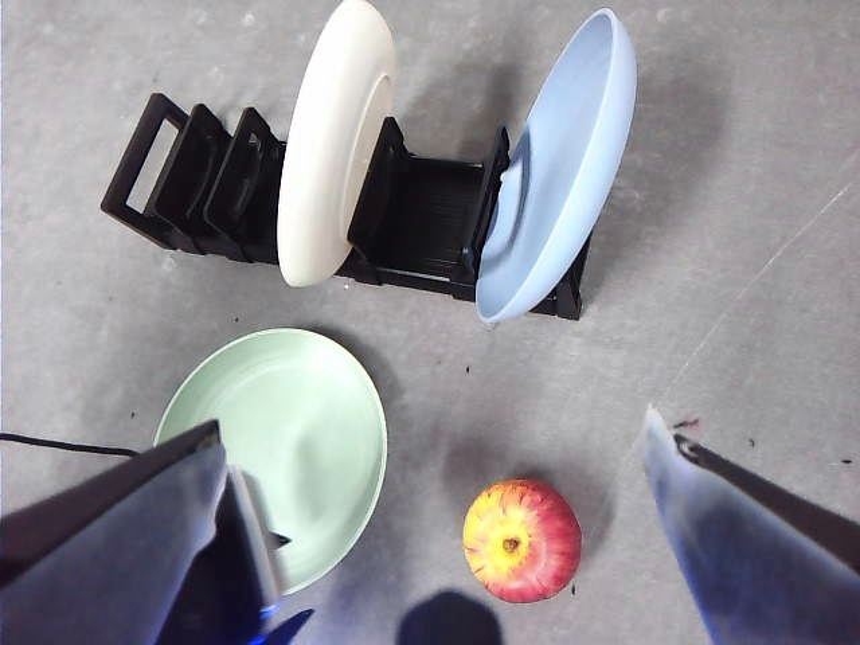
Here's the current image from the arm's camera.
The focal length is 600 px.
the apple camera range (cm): 35.4
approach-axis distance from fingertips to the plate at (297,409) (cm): 31.0
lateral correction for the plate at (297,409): left
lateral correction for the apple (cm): 4.7 right
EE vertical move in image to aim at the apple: down
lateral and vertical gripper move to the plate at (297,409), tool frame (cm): 11.3 left and 16.9 down
